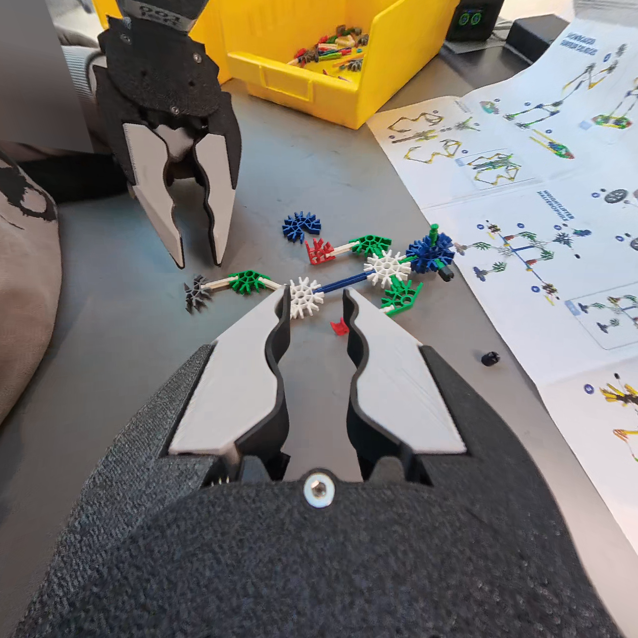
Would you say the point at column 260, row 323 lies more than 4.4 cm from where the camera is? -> yes
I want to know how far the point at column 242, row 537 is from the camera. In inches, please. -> 1.8
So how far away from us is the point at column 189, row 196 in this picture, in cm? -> 29.9
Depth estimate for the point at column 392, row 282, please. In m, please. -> 0.213
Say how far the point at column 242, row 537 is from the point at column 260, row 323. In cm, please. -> 7.1
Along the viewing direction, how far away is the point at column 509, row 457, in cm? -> 6.2
